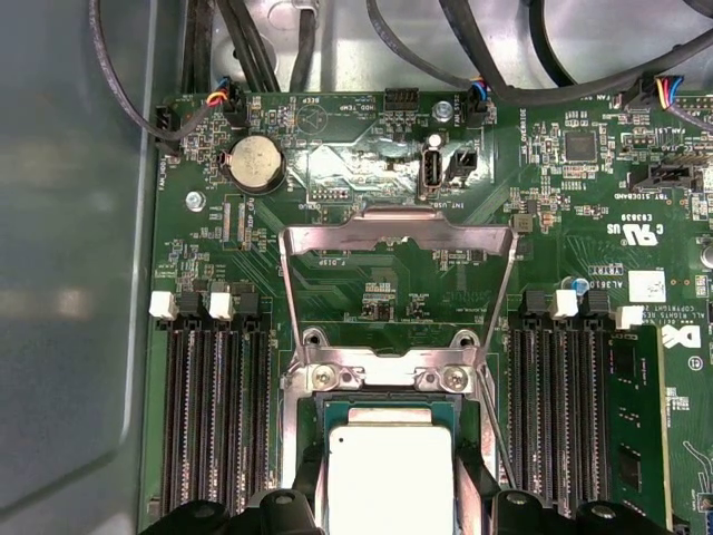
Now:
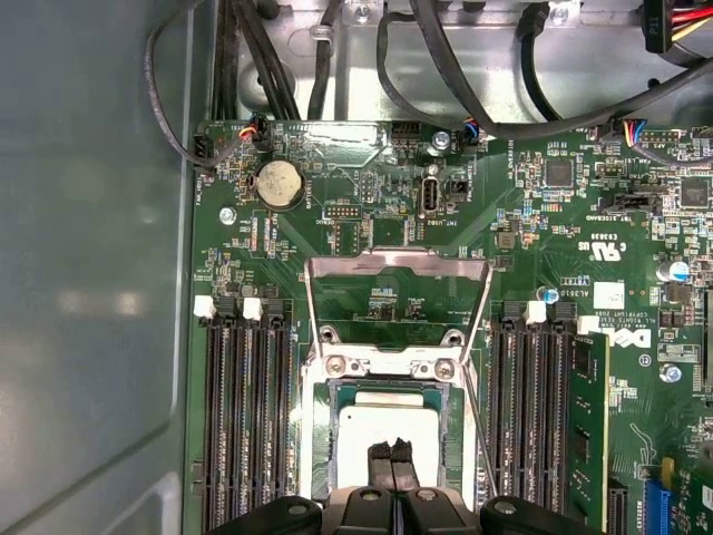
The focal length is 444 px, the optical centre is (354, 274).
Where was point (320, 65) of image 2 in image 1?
[303, 36]
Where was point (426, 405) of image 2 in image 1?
[435, 421]
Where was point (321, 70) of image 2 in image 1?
[304, 42]
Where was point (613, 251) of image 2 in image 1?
[648, 234]
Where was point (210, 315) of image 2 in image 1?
[169, 316]
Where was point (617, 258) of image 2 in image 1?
[654, 241]
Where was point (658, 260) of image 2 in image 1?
[703, 243]
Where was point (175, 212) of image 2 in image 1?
[132, 195]
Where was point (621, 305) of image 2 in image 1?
[662, 298]
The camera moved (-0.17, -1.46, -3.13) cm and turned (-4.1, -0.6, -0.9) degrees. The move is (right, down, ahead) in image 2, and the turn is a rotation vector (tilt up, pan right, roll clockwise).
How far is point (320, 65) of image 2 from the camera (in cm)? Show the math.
Match in image 1: (303, 36)
Lens distortion: small
Corrected for the turn = (303, 36) rotated by (4.1, 0.6, 0.9) degrees = (310, -7)
Shift in y = -7 − 65 = -72 px
Pixels from centre = -7 − 274 = -281 px
Depth = (focal length × move down − pixels from centre × move ahead) / shift = (444 × (-1.46) − (-281) × (-3.13)) / (-72) = (-648.24 − 879.53) / (-72) = -1527.77 / (-72) = 21.2 cm
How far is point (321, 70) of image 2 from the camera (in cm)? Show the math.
Match in image 1: (304, 42)
Lens distortion: small
Corrected for the turn = (304, 42) rotated by (4.1, 0.6, 0.9) degrees = (311, -1)
Shift in y = -1 − 70 = -71 px
Pixels from centre = -1 − 274 = -275 px
Depth = (focal length × move down − pixels from centre × move ahead) / shift = (444 × (-1.46) − (-275) × (-3.13)) / (-71) = (-648.24 − 860.75) / (-71) = -1508.99 / (-71) = 21.3 cm
